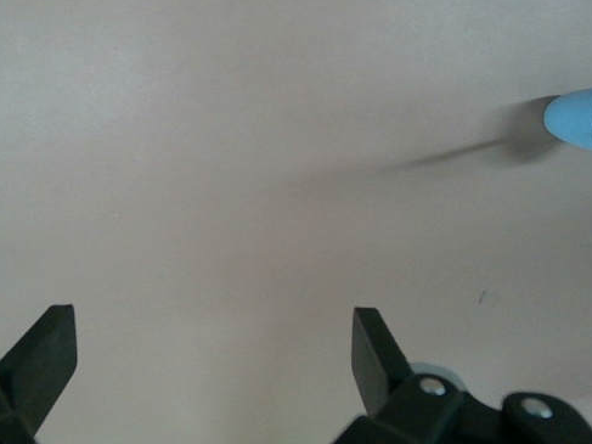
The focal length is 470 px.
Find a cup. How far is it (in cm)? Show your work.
Pixel: (588, 121)
Edges: (585, 90), (585, 149)
Span in the image = 149 - 90 = 59 px
Actual span ≈ 6.6 cm
Depth = focal length · actual span / span in the image = 470 · 6.6 / 59 = 52.6 cm
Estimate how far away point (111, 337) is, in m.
0.631
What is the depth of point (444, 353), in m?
0.643
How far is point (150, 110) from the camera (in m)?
0.584
